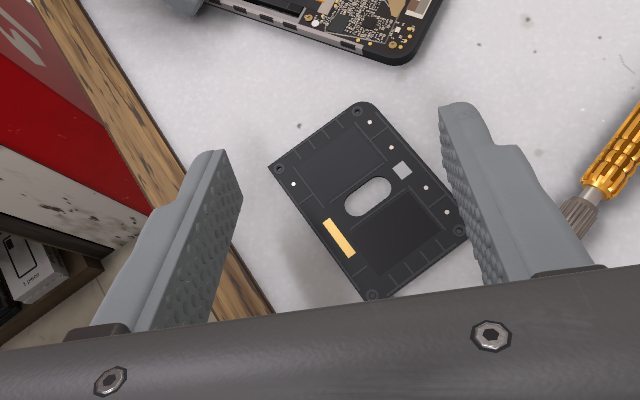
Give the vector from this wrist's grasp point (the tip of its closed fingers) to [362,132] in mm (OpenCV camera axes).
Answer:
(12, -13, 38)

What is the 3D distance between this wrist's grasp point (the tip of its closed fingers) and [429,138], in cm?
5.2

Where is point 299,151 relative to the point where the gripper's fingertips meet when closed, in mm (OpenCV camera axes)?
(-13, -5, 41)

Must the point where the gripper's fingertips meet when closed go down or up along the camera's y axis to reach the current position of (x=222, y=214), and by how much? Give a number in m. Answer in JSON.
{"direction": "down", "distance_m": 0.018}

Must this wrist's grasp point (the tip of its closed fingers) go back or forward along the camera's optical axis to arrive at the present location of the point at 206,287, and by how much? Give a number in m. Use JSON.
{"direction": "back", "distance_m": 0.032}

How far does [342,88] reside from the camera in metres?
0.199

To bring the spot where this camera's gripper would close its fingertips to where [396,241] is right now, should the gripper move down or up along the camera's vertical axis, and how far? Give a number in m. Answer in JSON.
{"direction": "down", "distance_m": 0.029}

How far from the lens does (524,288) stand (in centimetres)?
6.2

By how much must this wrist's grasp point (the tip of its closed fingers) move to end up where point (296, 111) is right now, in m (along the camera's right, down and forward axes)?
(-0.014, -0.023, 0.048)

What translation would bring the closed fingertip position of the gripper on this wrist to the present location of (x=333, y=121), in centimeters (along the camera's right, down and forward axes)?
(0.1, -1.8, 4.2)

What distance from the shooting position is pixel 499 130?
18.2 centimetres

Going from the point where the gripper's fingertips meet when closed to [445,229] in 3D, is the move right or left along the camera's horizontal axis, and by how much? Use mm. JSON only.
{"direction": "right", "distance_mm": 41}

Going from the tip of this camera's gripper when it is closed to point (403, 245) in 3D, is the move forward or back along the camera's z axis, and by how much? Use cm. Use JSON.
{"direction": "forward", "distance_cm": 2.3}

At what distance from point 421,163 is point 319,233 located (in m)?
0.047

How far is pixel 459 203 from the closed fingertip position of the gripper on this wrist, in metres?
0.045

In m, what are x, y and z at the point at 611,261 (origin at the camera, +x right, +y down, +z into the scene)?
(0.098, 0.021, 0.162)

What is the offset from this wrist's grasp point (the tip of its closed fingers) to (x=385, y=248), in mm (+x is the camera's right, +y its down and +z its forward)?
(20, 32, 24)

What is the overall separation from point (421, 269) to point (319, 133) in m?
0.067

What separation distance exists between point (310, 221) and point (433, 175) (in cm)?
5.0

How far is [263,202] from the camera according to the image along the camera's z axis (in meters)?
0.191
